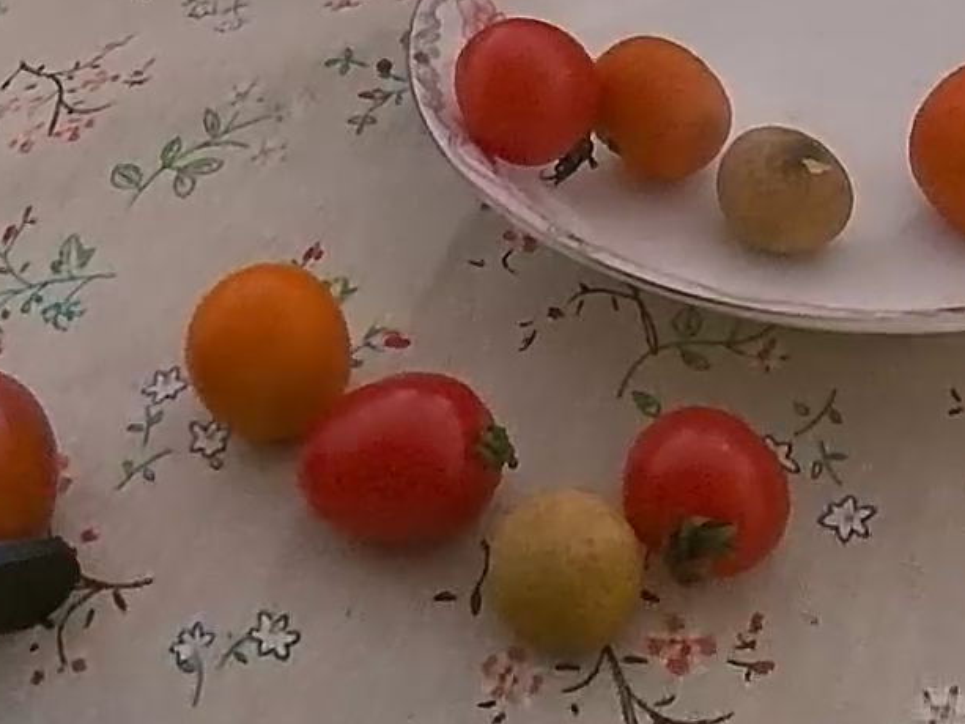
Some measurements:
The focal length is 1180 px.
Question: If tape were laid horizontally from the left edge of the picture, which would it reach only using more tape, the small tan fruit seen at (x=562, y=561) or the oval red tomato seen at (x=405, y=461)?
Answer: the small tan fruit

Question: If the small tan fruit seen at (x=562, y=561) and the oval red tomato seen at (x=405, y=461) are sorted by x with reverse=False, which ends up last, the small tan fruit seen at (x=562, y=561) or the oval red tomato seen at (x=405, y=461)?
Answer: the small tan fruit

